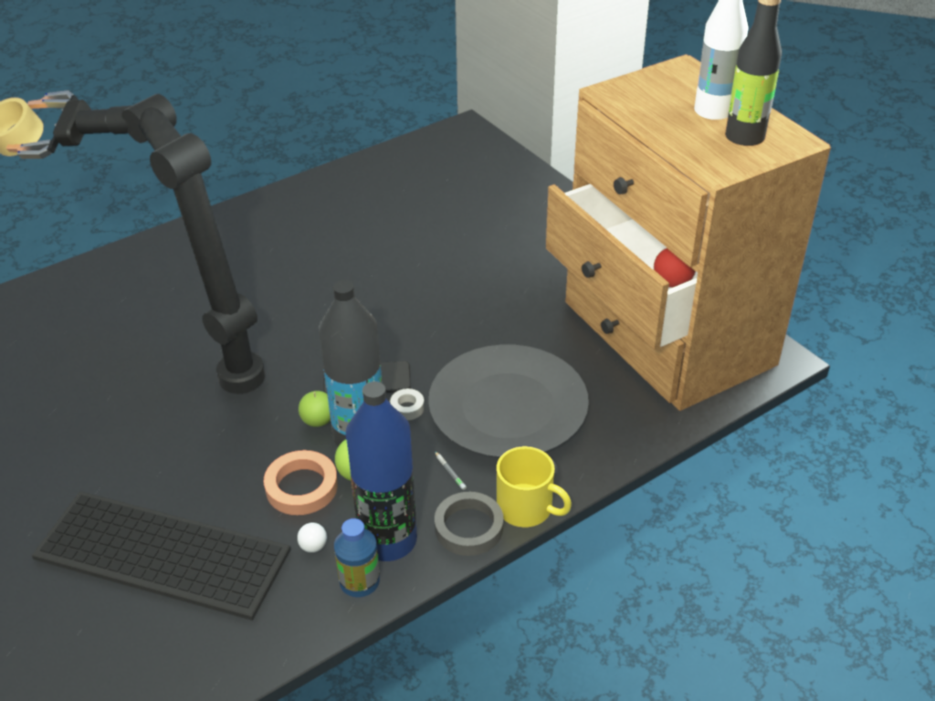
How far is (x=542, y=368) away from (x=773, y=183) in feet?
1.693

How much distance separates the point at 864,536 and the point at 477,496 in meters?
1.308

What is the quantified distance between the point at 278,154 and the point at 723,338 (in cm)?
241.2

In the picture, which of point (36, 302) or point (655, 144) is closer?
point (655, 144)

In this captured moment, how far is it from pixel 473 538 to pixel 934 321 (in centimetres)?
205.3

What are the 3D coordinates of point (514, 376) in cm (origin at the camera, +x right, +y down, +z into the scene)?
(8.1, 4.5, 193.7)

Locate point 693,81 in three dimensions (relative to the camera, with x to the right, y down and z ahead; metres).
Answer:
(0.365, -0.434, 1.811)

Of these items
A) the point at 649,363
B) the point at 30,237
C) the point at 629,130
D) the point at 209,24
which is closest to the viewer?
the point at 629,130

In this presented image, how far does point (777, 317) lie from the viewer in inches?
73.29

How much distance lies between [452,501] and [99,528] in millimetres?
532

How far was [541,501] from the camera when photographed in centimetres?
166.9

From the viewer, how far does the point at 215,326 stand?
5.997 feet

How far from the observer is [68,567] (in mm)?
1642

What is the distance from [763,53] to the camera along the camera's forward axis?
1.569 m

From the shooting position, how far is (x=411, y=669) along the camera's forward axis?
7.795 ft

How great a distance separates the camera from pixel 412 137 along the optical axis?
252.5 cm

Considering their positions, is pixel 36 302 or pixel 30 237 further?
pixel 30 237

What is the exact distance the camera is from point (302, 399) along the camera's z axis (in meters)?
1.840

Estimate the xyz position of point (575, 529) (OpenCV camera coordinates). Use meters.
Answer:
(0.255, 0.424, 2.648)

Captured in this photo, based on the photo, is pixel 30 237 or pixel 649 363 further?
pixel 30 237

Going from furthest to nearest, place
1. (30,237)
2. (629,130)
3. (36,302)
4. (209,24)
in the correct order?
1. (209,24)
2. (30,237)
3. (36,302)
4. (629,130)

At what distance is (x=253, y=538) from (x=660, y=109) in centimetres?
90.4

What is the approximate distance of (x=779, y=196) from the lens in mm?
1666
